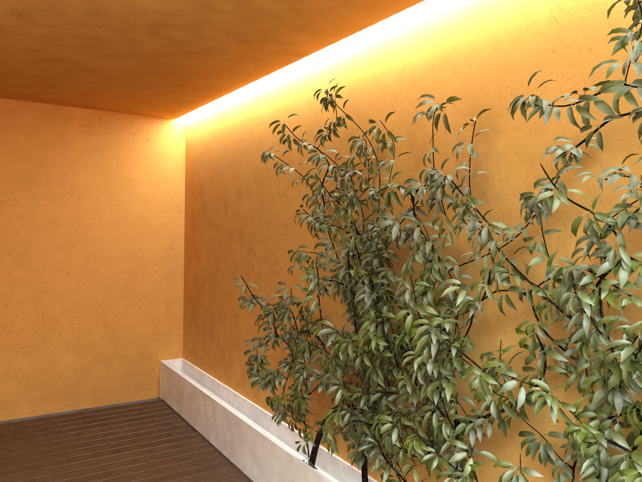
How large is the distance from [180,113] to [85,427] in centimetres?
314

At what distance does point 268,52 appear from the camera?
3.61 metres

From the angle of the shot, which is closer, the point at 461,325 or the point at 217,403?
the point at 461,325

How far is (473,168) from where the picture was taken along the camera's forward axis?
8.65 feet

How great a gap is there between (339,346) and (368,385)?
0.52 meters

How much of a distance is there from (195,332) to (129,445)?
1.39m

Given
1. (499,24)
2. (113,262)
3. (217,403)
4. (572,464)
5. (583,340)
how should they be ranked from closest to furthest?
(583,340) → (572,464) → (499,24) → (217,403) → (113,262)

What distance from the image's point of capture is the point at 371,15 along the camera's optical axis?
295 centimetres

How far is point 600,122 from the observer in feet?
6.92

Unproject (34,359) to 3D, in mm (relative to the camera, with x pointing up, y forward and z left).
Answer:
(-1134, 5335, 2752)

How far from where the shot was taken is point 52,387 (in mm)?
5433

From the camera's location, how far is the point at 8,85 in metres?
4.64

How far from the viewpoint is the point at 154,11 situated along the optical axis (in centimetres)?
295

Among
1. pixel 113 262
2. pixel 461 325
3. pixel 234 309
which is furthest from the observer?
pixel 113 262

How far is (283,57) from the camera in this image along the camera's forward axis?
12.2ft

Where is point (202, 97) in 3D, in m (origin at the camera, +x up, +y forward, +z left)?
(1.27, 4.93, 1.05)

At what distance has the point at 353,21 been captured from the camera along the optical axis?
9.98ft

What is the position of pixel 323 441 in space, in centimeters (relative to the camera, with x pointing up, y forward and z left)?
(-106, 294, -1)

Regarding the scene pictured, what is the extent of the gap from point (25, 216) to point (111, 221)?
78 cm

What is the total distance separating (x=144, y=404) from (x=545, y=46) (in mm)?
5046

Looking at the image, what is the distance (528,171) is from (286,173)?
2.13 metres

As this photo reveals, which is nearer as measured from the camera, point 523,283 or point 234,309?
point 523,283

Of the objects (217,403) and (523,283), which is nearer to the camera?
(523,283)
